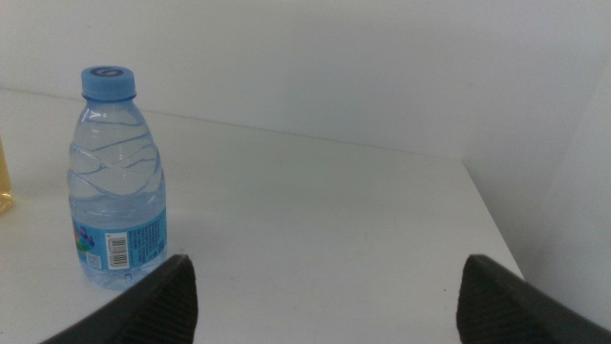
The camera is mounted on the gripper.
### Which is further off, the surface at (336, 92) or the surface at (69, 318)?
The surface at (336, 92) is further.

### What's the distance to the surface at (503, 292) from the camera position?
It's 0.094 m away.

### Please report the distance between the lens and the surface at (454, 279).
Looks like 0.409 m.

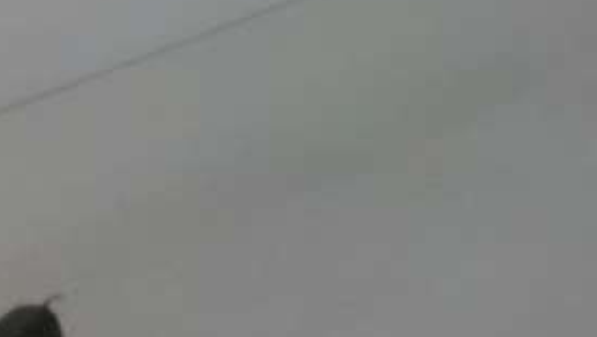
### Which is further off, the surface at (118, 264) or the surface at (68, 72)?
The surface at (68, 72) is further.

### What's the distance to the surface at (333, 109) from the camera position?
It's 0.629 m away.

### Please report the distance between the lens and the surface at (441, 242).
Looks like 0.541 m.

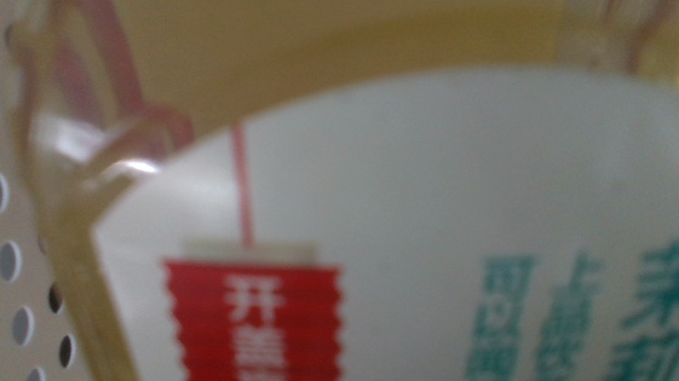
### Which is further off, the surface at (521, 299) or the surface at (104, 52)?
The surface at (104, 52) is further.

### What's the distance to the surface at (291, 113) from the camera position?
It's 0.140 m away.

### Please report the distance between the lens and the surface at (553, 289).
Looks like 0.128 m.

